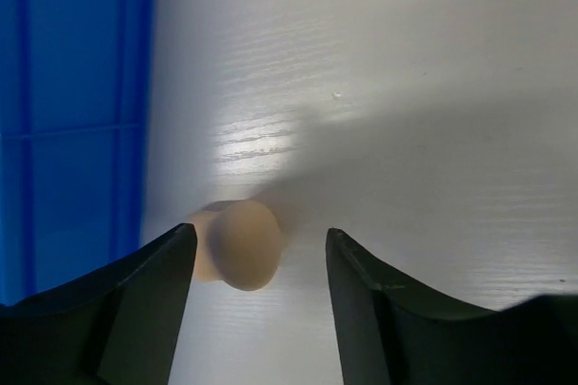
Along the camera's viewing axis, the blue tray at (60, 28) is 4.8 inches out.
The left/right displacement of the blue tray relative to the tool tip is 2.6 inches left.
